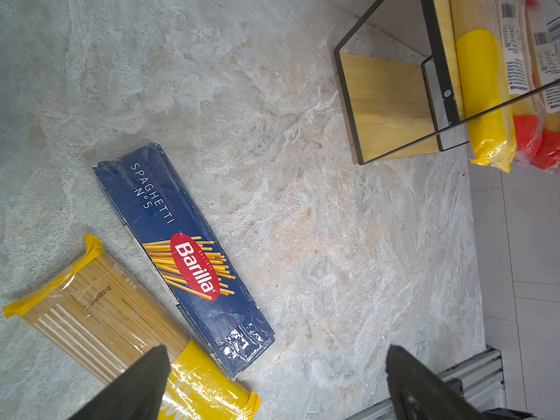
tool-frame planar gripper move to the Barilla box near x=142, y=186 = 149 mm to the left, then 3 mm up
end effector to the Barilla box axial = 181 mm
